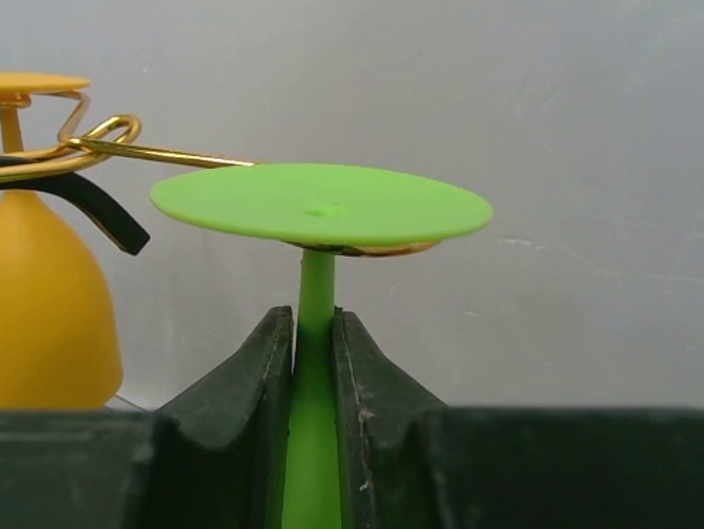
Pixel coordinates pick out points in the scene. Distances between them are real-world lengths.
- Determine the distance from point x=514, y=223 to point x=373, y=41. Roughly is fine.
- 116 mm
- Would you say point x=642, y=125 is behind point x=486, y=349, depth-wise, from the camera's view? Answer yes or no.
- no
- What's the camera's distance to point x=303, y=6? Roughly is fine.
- 297 mm
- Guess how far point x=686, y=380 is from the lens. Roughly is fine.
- 257 mm
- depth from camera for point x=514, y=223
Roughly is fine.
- 276 mm
